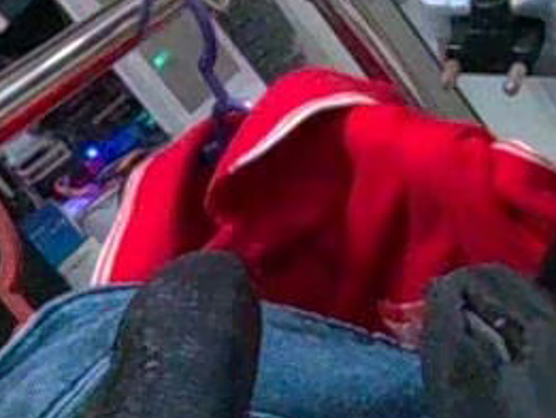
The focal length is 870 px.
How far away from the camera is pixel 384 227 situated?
0.358 metres

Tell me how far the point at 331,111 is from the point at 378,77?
0.484 feet

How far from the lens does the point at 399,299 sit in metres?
0.367

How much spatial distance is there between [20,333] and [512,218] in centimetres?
17.7

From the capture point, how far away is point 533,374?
0.073m

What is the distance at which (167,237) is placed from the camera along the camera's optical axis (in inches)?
15.25

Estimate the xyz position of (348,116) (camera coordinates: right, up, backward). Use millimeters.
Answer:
(29, 38, -366)

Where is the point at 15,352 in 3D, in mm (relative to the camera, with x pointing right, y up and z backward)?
(-87, -48, -288)

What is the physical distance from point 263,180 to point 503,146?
103 mm

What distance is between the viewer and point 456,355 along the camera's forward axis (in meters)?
0.084

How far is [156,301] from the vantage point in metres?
0.085

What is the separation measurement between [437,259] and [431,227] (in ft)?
0.043

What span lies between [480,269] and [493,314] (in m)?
0.011

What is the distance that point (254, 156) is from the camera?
1.164 ft

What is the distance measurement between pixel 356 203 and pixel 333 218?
1.3 centimetres

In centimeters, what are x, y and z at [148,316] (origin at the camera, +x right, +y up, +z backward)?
(-1.2, -1.0, -8.2)

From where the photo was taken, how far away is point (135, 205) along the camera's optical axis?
0.401 meters

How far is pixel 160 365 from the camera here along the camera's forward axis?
0.243 feet
